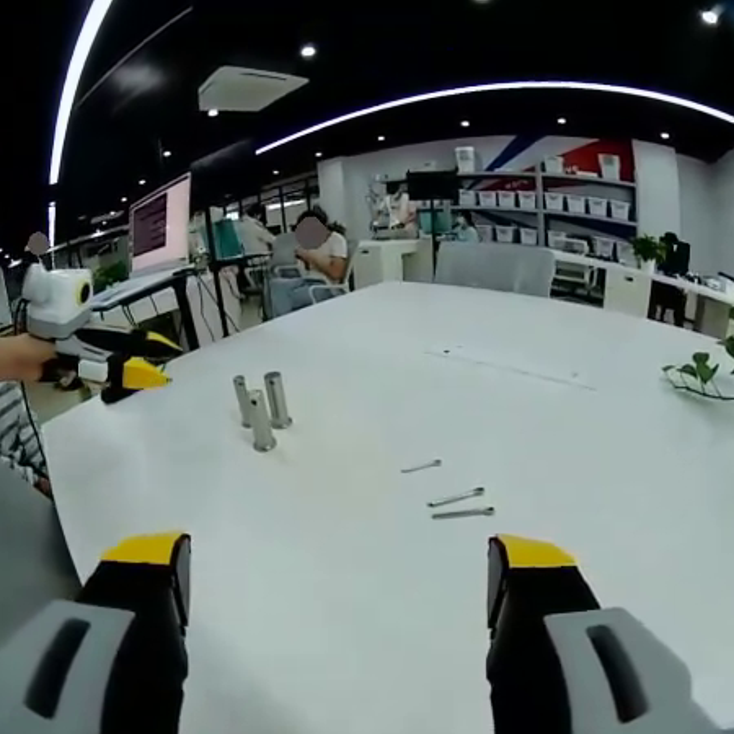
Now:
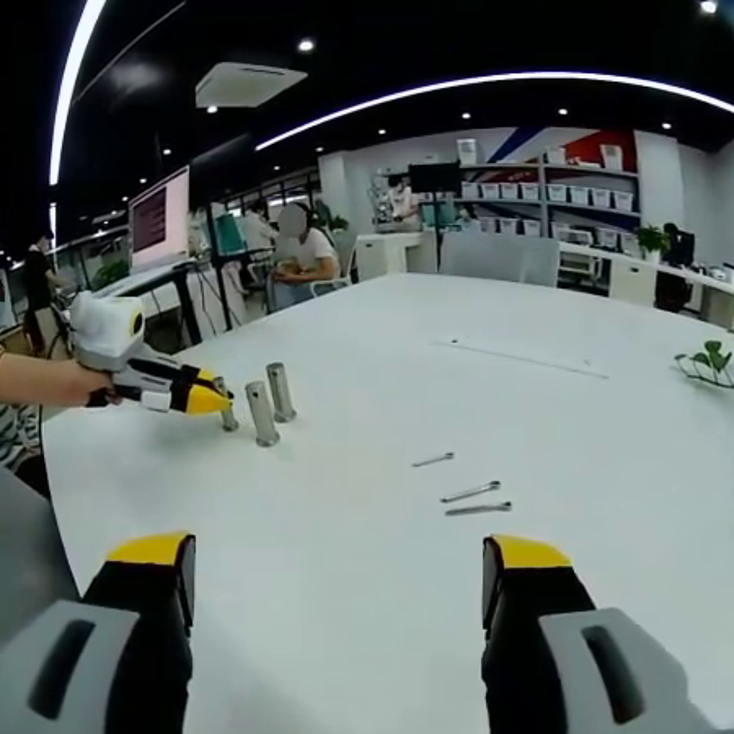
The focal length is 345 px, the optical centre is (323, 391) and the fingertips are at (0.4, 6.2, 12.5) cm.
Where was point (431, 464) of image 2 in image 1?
[420, 471]
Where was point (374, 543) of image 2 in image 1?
[366, 544]
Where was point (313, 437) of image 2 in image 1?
[309, 442]
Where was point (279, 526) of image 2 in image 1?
[276, 526]
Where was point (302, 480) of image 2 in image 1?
[298, 483]
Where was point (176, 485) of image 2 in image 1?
[178, 487]
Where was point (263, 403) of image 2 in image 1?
[261, 410]
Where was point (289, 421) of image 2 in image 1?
[286, 428]
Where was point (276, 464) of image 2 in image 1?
[272, 468]
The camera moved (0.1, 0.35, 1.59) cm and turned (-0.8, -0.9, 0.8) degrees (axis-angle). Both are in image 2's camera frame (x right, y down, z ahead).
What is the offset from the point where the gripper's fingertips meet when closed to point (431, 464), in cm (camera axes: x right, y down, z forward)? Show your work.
Same point in image 1: (420, 471)
Lens distortion: small
Without the rotation = (420, 471) rotated by (0.8, 0.9, -0.8) degrees = (427, 465)
Parallax in x = 427 - 431 = -4 px, too small to triangulate
Depth by eye ≈ 28.8 cm
Right of the camera ≈ 9.5 cm
Down from the camera ≈ 6.5 cm
Offset = (right, down, depth) - fingertips = (9.5, 6.5, 28.8) - (0.4, 6.2, 12.5) = (9.1, 0.3, 16.3) cm
Between the fingers? no
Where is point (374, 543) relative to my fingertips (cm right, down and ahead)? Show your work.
Same point in image 1: (366, 544)
Lens distortion: small
Without the rotation = (366, 544) rotated by (0.8, 0.9, -0.8) degrees = (373, 538)
Parallax in y = 538 - 543 = -5 px, too small to triangulate
Depth by eye ≈ 22.3 cm
Right of the camera ≈ 3.6 cm
Down from the camera ≈ 10.7 cm
Offset = (right, down, depth) - fingertips = (3.6, 10.7, 22.3) - (0.4, 6.2, 12.5) = (3.2, 4.5, 9.8) cm
Between the fingers? no
